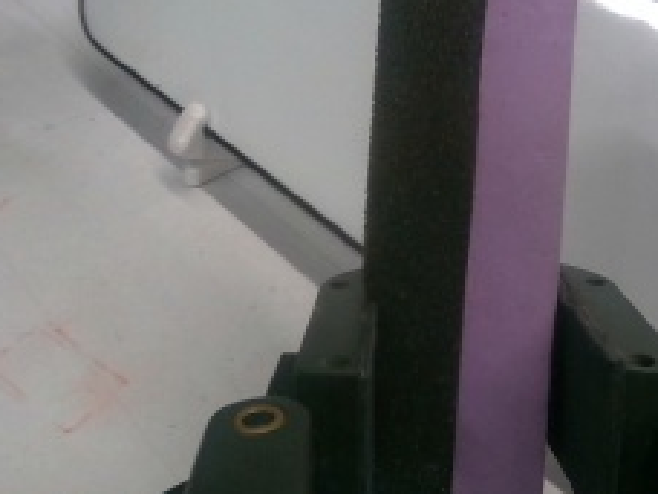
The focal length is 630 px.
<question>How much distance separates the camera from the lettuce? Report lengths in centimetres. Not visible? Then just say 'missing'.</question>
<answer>missing</answer>
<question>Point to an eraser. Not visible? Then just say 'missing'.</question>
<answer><468, 226></answer>
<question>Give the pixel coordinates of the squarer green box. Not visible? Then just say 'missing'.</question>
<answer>missing</answer>
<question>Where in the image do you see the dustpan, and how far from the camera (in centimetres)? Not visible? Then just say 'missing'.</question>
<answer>missing</answer>
